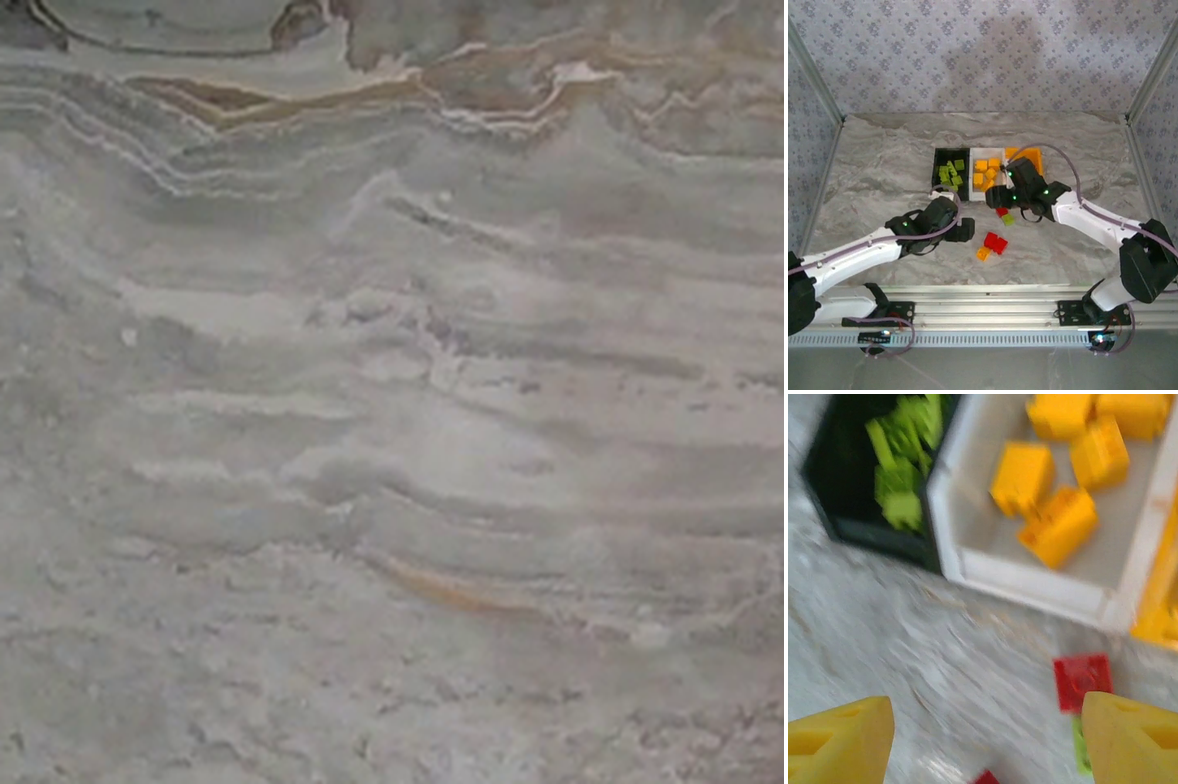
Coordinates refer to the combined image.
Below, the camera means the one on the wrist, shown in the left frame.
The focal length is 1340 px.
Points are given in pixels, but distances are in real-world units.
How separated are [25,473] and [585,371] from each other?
0.280ft

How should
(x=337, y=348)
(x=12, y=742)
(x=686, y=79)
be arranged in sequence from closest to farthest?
(x=12, y=742) → (x=337, y=348) → (x=686, y=79)

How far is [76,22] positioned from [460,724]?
4.68 inches

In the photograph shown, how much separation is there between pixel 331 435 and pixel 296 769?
0.05 metres

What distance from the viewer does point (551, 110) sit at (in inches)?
8.48

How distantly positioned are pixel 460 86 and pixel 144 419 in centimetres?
7.3

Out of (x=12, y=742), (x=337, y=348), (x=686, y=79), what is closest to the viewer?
(x=12, y=742)

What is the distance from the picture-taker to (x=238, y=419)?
0.20 m

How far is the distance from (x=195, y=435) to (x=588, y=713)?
0.234ft

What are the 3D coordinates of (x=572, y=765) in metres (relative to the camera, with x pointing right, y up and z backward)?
(0.027, -0.055, -0.194)

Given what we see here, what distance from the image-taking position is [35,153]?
19.7 cm

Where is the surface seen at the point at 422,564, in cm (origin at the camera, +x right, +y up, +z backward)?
(0.5, -2.6, -19.6)

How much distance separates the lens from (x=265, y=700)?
0.19 metres

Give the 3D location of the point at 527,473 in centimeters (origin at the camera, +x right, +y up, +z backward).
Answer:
(2.1, -1.2, -20.2)

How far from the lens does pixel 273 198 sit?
20.3cm

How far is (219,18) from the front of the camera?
8.15 inches

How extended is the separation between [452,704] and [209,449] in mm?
51

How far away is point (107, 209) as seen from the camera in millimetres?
197

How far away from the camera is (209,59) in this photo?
0.673 feet

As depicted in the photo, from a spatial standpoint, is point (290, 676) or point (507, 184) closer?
point (290, 676)

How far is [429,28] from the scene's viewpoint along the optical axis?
21.4 cm

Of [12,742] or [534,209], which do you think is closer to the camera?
[12,742]

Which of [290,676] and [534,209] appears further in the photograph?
[534,209]
